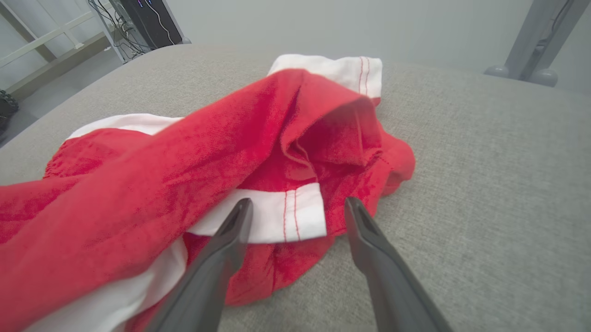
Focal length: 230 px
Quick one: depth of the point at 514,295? Depth: 8.9 centimeters.
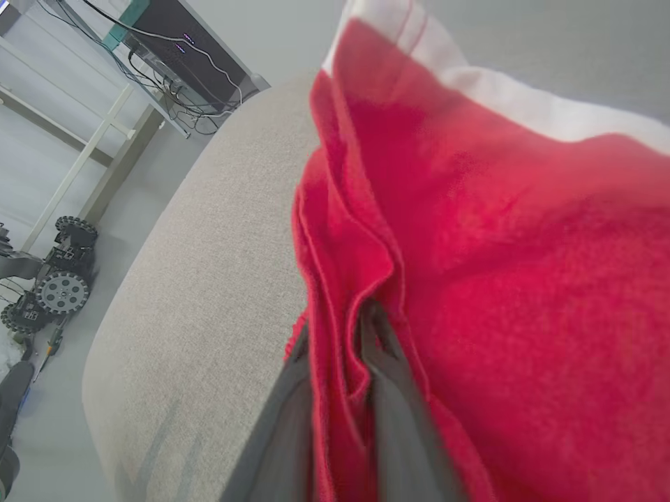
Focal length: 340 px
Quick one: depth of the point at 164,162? Depth: 173.2 centimeters.
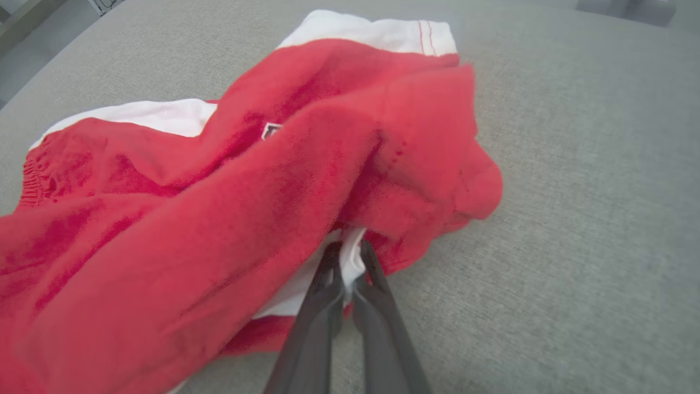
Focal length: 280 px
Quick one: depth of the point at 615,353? Depth: 8.7 centimeters.
